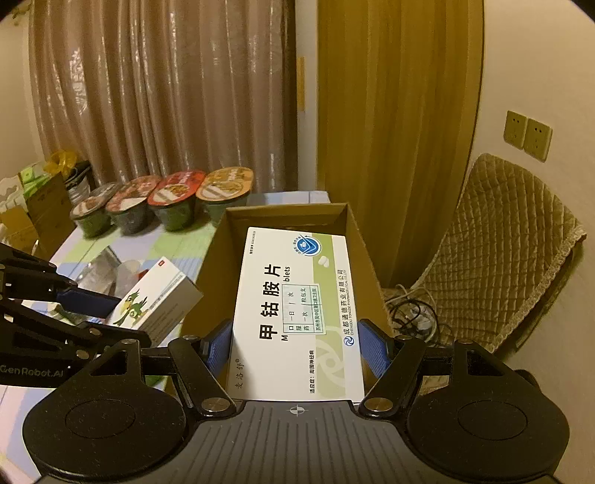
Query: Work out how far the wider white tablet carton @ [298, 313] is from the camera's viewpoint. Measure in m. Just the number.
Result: 0.13
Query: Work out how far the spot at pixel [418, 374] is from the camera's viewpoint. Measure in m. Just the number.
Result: 0.07
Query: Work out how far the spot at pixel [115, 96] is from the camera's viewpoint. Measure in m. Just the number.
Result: 1.11
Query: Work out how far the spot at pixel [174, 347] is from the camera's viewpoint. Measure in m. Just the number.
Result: 0.08
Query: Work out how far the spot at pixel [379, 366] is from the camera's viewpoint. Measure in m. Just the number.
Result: 0.09
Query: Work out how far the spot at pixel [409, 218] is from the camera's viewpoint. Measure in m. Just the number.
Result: 0.83
